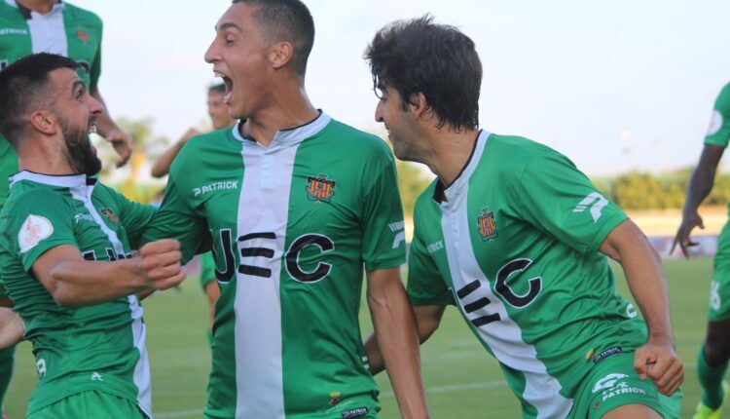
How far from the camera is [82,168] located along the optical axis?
8.25 meters

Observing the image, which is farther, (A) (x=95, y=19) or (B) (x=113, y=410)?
(A) (x=95, y=19)

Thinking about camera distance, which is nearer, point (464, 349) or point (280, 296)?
point (280, 296)

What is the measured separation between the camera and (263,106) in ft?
28.3

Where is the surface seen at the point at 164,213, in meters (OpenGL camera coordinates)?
(-0.82, -0.02, -8.87)

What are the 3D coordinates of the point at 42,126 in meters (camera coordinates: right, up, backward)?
(-1.22, 0.32, -8.16)

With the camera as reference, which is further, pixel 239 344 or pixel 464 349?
pixel 464 349

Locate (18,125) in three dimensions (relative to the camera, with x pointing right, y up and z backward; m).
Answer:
(-1.32, 0.32, -8.20)

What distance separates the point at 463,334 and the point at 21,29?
15.9 metres

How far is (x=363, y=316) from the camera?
32667mm

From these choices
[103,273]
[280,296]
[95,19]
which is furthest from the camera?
[95,19]

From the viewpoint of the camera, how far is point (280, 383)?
8.20 m

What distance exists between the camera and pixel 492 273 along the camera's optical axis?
8174 mm

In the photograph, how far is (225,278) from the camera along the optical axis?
8.47m

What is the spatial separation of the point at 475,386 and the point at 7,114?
10789 mm

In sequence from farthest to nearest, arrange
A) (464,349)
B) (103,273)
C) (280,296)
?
(464,349) > (280,296) > (103,273)

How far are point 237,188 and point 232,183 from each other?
0.14ft

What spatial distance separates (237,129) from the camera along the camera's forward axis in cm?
888

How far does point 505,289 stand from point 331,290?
685mm

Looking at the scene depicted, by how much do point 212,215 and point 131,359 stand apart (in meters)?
0.74

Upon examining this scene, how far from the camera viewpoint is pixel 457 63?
846 cm

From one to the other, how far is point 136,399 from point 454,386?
35.7 feet

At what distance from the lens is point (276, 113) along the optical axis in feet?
28.4
